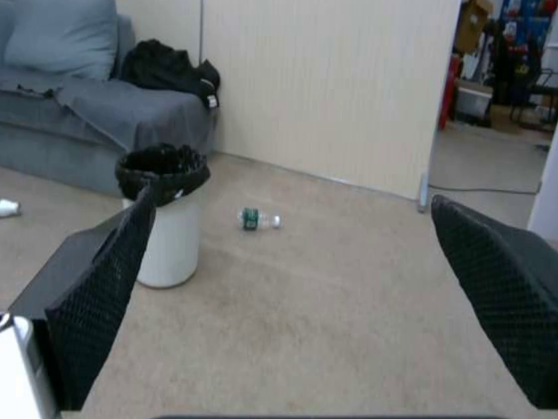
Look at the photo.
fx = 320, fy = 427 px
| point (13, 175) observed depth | 1.4 meters |
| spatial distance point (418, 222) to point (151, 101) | 1.3 meters |
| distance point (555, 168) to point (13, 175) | 2.4 meters |
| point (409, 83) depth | 1.6 meters |
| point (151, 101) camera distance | 1.4 meters |
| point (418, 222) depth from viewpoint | 1.5 meters |
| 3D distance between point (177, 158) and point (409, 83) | 1.2 meters |
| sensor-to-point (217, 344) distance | 0.8 meters |
